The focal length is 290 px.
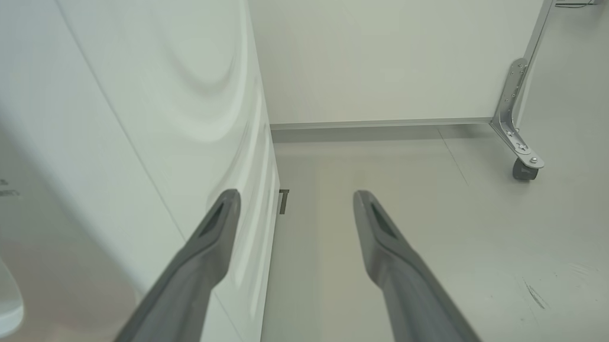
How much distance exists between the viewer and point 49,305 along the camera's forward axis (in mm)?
184

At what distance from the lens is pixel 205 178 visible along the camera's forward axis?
0.269 meters

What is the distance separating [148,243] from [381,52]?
68.9 cm

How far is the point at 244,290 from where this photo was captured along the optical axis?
372mm

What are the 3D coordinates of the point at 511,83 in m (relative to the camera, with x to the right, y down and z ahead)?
(0.515, -0.219, 0.762)

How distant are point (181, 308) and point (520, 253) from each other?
2.279 feet

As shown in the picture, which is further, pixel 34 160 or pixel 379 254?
pixel 34 160

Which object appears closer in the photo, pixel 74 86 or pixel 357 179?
pixel 74 86

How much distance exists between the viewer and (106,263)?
0.494ft

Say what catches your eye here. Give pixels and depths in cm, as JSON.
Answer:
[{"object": "white partition", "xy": [380, 36], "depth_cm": 69.1}]

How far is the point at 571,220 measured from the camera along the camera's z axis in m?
0.628

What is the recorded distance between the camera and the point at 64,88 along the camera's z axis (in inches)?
4.79

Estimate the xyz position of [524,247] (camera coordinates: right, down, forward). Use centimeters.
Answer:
(43.7, 15.3, 58.1)

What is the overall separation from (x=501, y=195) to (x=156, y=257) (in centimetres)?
76.0

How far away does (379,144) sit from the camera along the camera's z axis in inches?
34.87

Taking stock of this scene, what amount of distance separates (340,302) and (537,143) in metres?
0.742

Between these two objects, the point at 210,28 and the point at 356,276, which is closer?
the point at 210,28

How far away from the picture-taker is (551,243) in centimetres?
58.5
